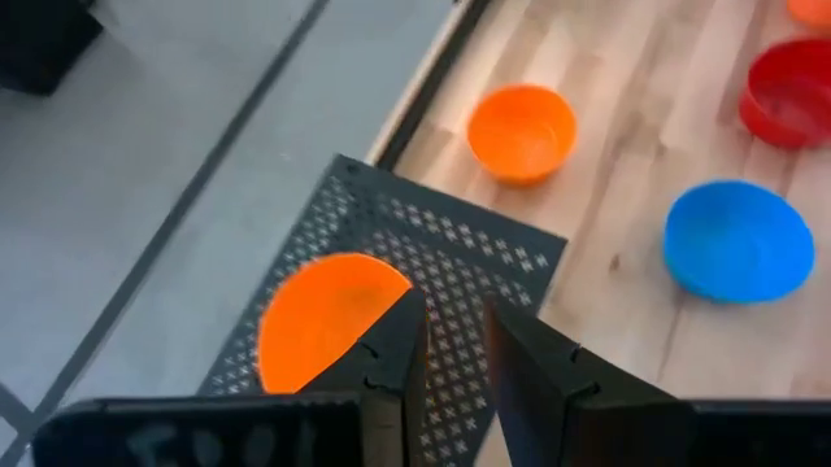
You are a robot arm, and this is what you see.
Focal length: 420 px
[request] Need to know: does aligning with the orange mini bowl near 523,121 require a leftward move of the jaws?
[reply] No
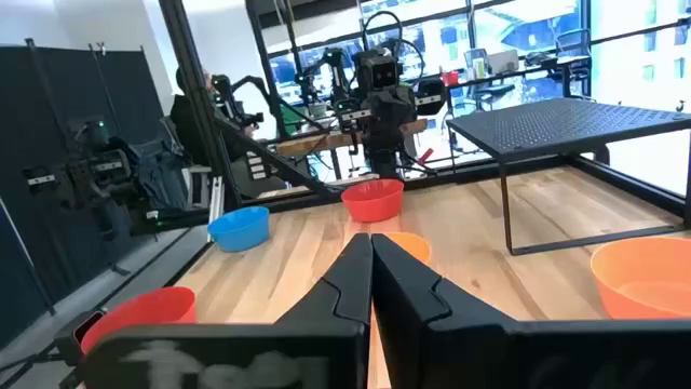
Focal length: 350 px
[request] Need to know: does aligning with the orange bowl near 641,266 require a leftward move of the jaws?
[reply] No
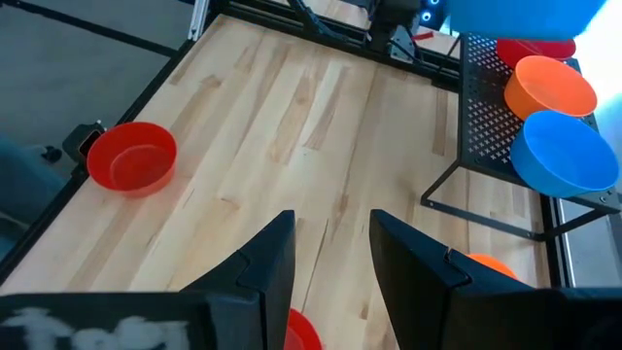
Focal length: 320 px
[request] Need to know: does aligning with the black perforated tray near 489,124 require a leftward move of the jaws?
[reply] No
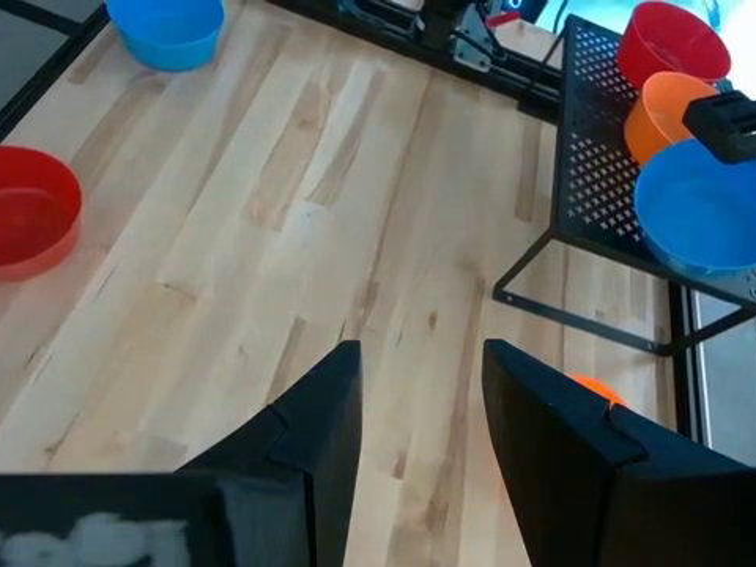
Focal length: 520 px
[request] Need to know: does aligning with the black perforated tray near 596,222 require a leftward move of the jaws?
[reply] No
